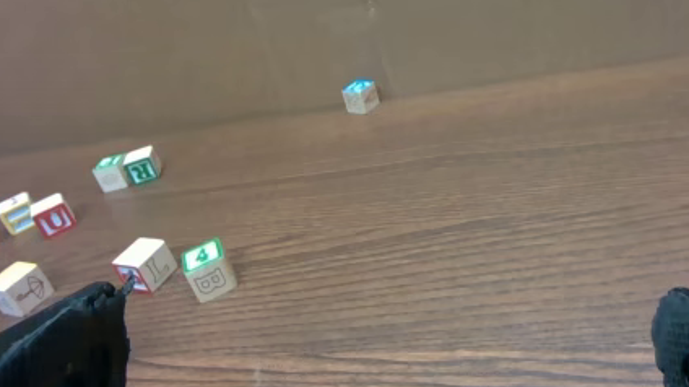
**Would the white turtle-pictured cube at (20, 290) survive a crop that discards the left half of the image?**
no

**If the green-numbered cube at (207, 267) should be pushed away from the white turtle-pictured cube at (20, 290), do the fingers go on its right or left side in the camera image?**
left

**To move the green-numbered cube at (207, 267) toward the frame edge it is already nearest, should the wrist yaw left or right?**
right

